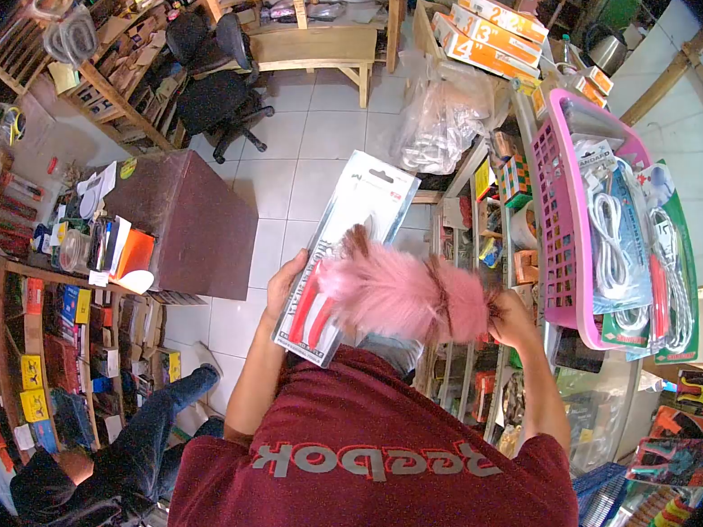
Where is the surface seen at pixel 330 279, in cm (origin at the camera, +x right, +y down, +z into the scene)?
(-2.0, 1.5, 26.3)

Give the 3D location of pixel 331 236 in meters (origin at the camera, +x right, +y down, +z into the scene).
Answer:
(-0.021, -0.029, 0.301)

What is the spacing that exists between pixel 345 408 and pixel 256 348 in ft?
0.481

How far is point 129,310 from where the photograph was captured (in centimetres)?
128.2

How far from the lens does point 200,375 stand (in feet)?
4.048

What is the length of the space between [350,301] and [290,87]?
2084 millimetres

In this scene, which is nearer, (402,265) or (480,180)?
(402,265)

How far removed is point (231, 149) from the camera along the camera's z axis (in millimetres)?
1632

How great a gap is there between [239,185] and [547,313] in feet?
5.728

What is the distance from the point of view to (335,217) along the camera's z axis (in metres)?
0.298

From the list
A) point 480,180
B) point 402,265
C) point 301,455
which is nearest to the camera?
point 301,455

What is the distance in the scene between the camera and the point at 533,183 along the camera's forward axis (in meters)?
0.426

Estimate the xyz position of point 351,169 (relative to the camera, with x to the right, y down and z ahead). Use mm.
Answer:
(0, -103, 290)

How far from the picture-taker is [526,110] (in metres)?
0.438

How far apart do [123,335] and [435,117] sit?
196.5 cm

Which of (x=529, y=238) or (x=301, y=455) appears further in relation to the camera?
(x=529, y=238)

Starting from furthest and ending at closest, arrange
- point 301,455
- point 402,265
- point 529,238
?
point 529,238, point 402,265, point 301,455

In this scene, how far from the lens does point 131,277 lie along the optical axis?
2.119 ft

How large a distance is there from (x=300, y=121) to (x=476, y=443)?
1.982 m

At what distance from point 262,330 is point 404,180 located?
0.261 meters

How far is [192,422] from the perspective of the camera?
1.360 meters

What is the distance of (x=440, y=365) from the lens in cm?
111.2
